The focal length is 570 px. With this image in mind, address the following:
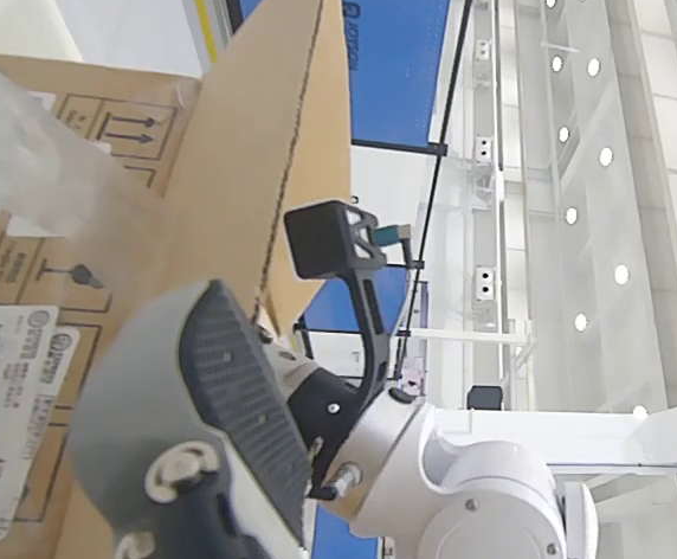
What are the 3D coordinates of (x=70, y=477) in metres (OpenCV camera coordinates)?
(-0.093, 0.071, 0.230)

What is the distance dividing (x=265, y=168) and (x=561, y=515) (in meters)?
0.237

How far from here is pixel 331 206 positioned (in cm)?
29.1

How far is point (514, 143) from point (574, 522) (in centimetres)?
830.1

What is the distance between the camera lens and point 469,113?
7.979 meters

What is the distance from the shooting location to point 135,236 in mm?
277

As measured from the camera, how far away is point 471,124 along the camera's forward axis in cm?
794.2

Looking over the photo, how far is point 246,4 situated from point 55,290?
282.2cm

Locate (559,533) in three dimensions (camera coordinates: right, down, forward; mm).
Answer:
(105, 127, 258)

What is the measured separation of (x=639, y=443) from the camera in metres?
4.978

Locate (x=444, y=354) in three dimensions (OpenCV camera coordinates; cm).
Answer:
(129.9, 94.9, 710.2)

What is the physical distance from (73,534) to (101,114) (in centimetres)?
20.4

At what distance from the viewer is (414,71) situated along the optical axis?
113.78 inches

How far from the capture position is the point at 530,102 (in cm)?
809.8

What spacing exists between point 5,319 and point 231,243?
4.04 inches

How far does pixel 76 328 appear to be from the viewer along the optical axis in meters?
0.263

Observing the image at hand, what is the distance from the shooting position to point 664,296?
5659mm
